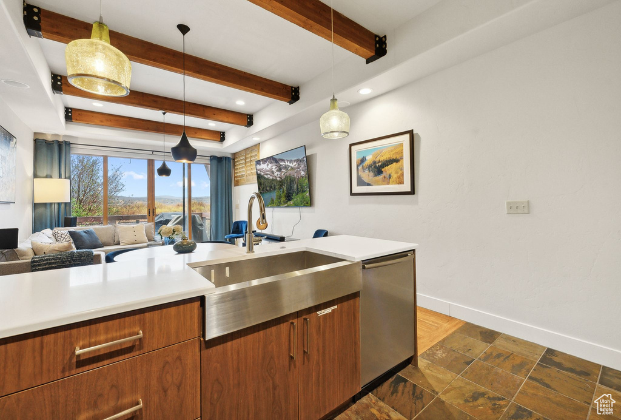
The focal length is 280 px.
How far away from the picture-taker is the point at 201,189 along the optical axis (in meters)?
6.51

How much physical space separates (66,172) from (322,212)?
456cm

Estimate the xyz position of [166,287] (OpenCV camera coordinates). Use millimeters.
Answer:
(-517, 280, 1000)

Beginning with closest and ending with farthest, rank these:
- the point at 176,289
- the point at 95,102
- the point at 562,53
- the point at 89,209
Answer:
the point at 176,289
the point at 562,53
the point at 95,102
the point at 89,209

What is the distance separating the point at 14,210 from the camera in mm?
3629

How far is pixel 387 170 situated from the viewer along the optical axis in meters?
3.15

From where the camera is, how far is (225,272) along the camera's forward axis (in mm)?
1550

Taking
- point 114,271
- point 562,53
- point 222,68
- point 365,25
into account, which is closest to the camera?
point 114,271

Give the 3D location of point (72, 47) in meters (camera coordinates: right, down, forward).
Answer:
(-1.02, -0.70, 1.19)

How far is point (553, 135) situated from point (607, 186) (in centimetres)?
47

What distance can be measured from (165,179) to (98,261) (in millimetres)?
3120

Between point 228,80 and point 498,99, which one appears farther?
point 228,80

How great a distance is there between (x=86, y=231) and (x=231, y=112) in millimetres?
3071

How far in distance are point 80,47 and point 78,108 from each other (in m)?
4.32

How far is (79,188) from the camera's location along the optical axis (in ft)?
17.1

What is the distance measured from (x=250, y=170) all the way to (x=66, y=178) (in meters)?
3.21

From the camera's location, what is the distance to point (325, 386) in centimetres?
135

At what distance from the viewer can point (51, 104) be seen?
3.33 m

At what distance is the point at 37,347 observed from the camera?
0.74 m

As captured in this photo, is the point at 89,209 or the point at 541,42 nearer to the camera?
the point at 541,42

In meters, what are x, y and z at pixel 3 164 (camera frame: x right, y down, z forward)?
(-3.39, -0.51, 3.08)

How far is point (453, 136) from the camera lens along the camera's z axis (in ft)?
8.55

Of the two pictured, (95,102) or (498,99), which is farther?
(95,102)
